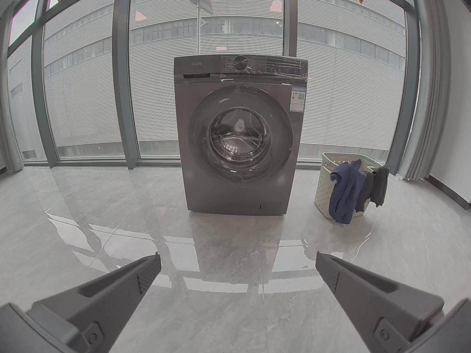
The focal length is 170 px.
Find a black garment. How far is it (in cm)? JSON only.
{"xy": [368, 186], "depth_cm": 75.5}
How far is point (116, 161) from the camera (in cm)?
157.9
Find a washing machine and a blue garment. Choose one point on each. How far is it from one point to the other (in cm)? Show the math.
Washing machine: at (240, 106), depth ≈ 68.9 cm
Blue garment: at (349, 176), depth ≈ 73.1 cm
Gap across the image ≈ 62.4 cm
Depth gap = 73.1 − 68.9 = 4.2 cm
Total distance = √(gap across the image² + depth gap²) = √(62.4² + 4.2²) = 62.5 cm
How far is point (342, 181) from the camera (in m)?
0.740
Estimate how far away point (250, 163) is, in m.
0.814
